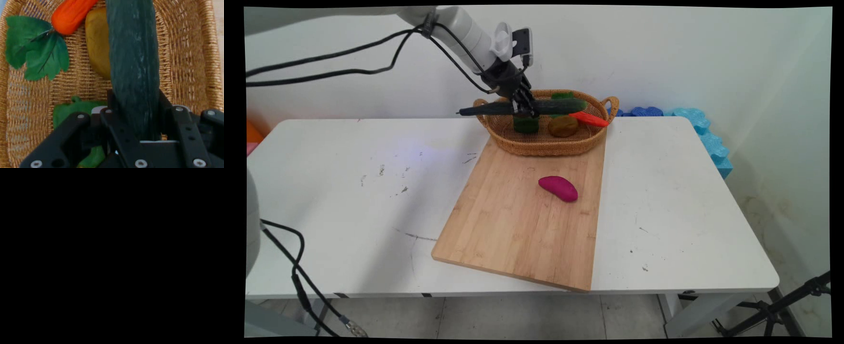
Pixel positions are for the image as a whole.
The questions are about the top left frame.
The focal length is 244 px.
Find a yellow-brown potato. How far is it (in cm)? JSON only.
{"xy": [97, 45], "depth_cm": 30.4}
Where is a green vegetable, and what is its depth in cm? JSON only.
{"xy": [63, 112], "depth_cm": 28.4}
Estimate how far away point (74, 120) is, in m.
0.139
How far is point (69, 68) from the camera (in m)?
0.355
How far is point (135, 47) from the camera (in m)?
0.151
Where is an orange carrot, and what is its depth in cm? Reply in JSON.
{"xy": [78, 4], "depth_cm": 32.4}
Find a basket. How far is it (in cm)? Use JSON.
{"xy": [5, 112], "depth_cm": 32.0}
